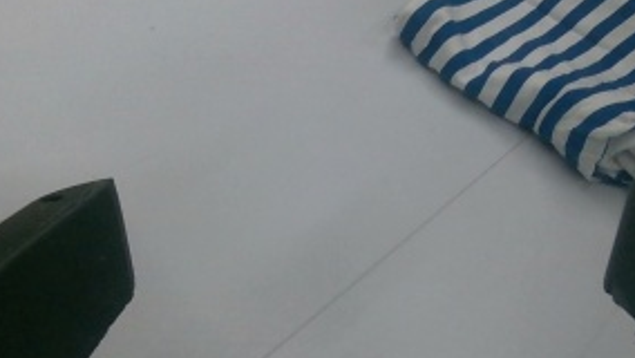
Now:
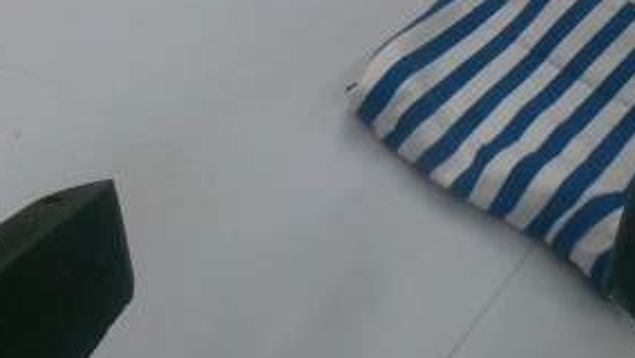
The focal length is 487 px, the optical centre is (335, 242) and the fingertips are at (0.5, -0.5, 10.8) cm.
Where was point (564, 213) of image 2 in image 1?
[547, 104]
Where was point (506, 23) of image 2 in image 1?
out of view
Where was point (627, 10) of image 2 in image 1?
out of view
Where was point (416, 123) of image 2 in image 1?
[444, 39]
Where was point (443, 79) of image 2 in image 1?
[468, 17]
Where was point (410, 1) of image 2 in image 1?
out of view
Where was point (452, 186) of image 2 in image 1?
[466, 88]
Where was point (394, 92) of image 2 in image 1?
[430, 16]
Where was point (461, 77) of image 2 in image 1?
[482, 18]
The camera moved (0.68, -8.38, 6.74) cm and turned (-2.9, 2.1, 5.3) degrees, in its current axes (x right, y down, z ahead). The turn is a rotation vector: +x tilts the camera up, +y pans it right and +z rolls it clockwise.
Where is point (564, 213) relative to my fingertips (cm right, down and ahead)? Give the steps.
In image 1: (547, 104)
Lens distortion: small
Without the rotation = (547, 104) rotated by (2.9, -2.1, -5.3) degrees = (515, 61)
Shift in y = 61 - 213 = -152 px
Pixels from centre = 61 - 242 = -181 px
Depth = (focal length * move down - pixels from centre * move ahead) / shift = (487 * (-8.38) - (-181) * 6.74) / (-152) = (-4081.06 - (-1219.94)) / (-152) = -2861.12 / (-152) = 18.8 cm
Right of the camera = (x - centre x) * depth / focal length = (564 - 335) * 18.8 / 487 = 8.8 cm
Down from the camera = (y - centre y) * depth / focal length = (213 - 242) * 18.8 / 487 = -1.1 cm
From the fingertips = (right, down, depth) - fingertips = (8.8, -1.1, 18.8) - (0.5, -0.5, 10.8) = (8.3, -0.6, 8.0) cm
Between the fingers? no
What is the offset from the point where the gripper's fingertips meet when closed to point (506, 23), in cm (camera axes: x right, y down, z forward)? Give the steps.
In image 1: out of view, so can't triangulate
Estimated depth ≈ 24.7 cm
Right of the camera = (x - centre x) * depth / focal length = (506 - 335) * 24.7 / 487 = 8.7 cm
Down from the camera = (y - centre y) * depth / focal length = (23 - 242) * 24.7 / 487 = -11.1 cm
From the fingertips = (right, down, depth) - fingertips = (8.7, -11.1, 24.7) - (0.5, -0.5, 10.8) = (8.2, -10.6, 13.9) cm
Between the fingers? no
